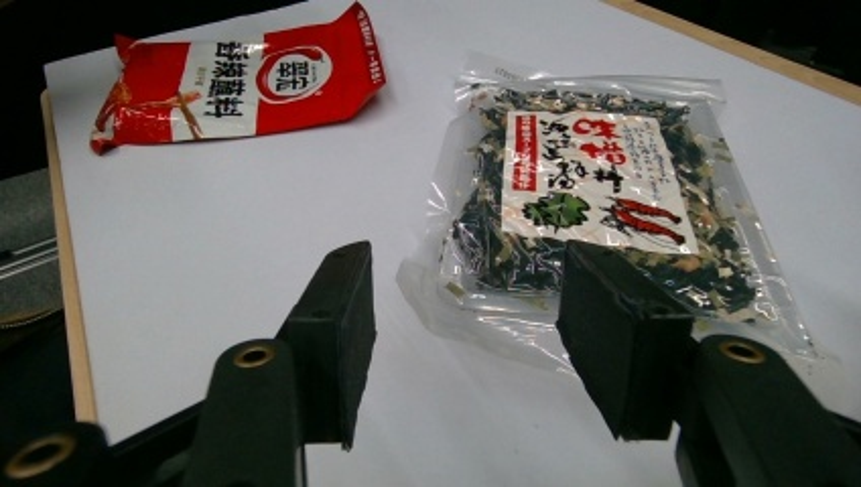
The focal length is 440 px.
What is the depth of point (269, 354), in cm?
6.5
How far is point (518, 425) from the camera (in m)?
0.182
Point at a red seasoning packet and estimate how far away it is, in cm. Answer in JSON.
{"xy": [285, 82], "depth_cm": 35.9}
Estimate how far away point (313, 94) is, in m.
0.343
